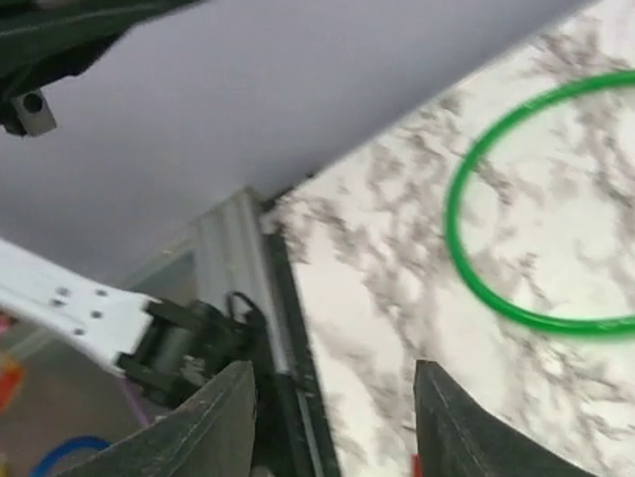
depth to point (351,358) (millimetres)	555
point (88,313) observed depth (millimetres)	482
point (615,257) to point (498,180) straight line (millimetres)	143
point (337,455) / point (88,313) distance (millimetres)	233
